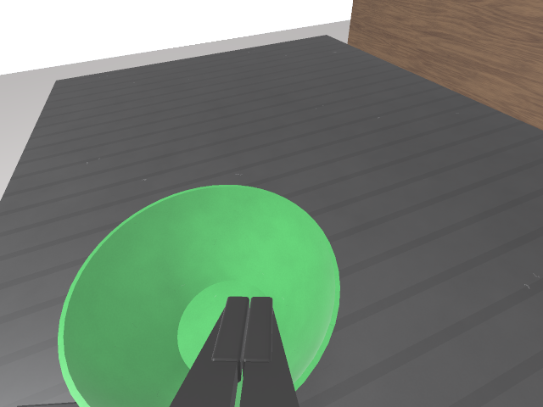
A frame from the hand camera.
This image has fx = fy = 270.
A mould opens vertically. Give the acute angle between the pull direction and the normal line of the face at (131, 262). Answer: 69°.
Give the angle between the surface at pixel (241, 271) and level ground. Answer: 54°.
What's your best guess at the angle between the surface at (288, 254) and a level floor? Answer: 64°.
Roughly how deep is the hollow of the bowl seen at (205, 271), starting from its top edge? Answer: 7 cm.
